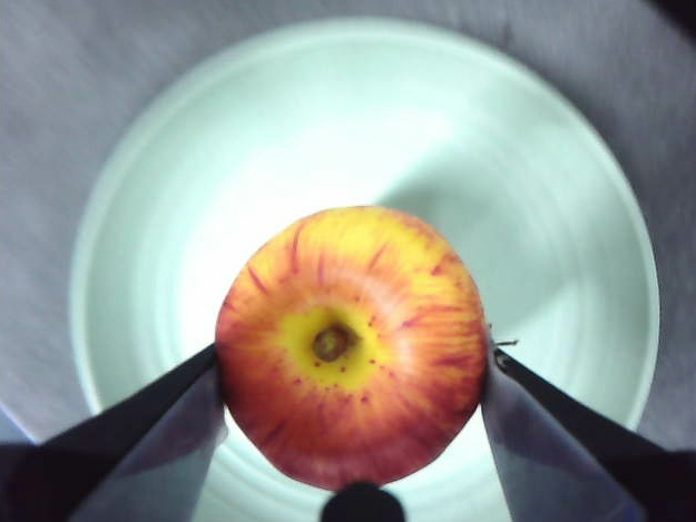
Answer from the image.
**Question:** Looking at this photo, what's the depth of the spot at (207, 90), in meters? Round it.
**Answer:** Relative to the camera, the spot at (207, 90) sits at a depth of 0.17m.

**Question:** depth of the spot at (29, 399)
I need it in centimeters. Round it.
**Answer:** The spot at (29, 399) has a depth from the camera of 22cm.

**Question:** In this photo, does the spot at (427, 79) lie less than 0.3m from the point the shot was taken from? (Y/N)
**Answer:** Y

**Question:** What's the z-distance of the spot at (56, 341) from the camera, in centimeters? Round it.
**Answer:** The depth of the spot at (56, 341) is 21cm.

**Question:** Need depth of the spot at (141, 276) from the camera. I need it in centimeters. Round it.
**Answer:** From the viewpoint of this photo, the spot at (141, 276) is 19cm away.

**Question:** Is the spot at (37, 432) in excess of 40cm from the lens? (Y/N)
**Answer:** N

